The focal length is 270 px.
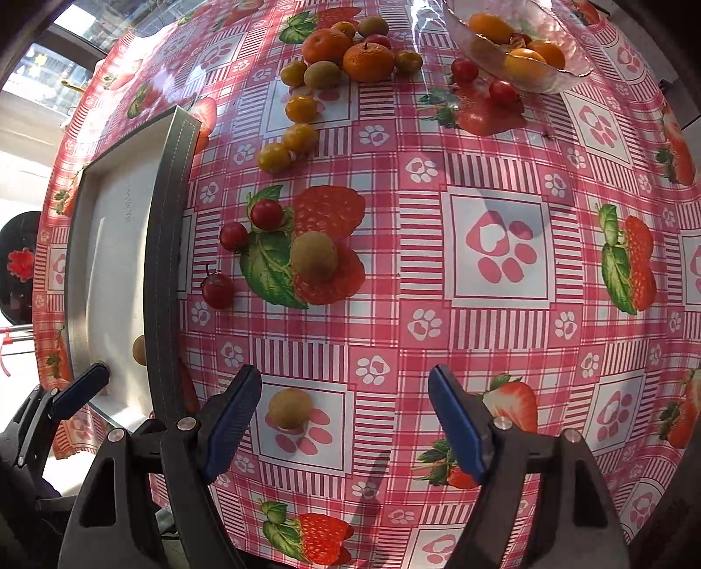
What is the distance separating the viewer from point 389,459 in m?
0.155

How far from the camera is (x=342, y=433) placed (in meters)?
0.162

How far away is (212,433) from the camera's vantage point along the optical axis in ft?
0.222

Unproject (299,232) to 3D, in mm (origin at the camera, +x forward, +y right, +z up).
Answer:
(167, -29, 43)

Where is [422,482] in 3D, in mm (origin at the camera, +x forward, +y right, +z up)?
(151, 55, -128)

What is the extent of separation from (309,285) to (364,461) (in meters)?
0.124

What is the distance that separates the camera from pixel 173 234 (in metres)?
0.177

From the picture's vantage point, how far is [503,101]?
127mm

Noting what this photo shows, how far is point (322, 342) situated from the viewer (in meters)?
0.164

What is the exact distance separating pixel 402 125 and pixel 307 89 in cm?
8.6

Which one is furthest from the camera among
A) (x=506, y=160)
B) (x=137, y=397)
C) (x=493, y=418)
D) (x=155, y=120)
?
(x=137, y=397)

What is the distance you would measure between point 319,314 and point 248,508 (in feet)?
0.647

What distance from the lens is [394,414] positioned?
155 mm

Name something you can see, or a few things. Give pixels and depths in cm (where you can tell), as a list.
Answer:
- green fruit [313,255]: 14.3 cm
- clear glass bowl [517,47]
- strawberry-print cloth [500,244]: 14.1 cm

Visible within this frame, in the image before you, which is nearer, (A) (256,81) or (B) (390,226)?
(B) (390,226)

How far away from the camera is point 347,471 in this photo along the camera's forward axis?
0.161m

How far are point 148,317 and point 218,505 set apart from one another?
197mm

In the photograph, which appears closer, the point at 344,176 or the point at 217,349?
the point at 344,176
